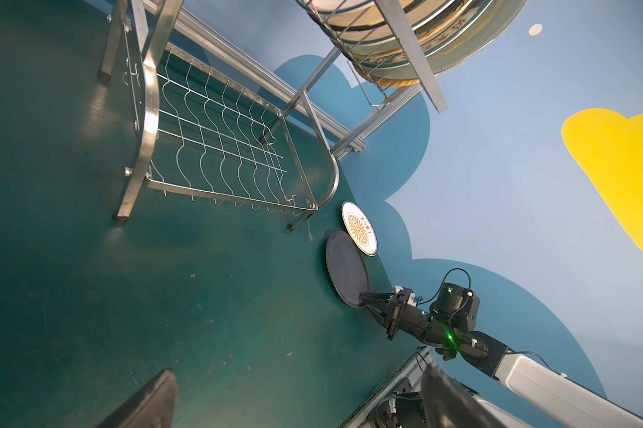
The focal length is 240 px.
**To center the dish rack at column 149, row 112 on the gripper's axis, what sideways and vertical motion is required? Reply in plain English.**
The alignment correction needed for the dish rack at column 149, row 112 in the end effector's frame is 0.129 meters to the left and 0.081 meters up.

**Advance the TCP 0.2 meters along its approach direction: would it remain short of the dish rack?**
No

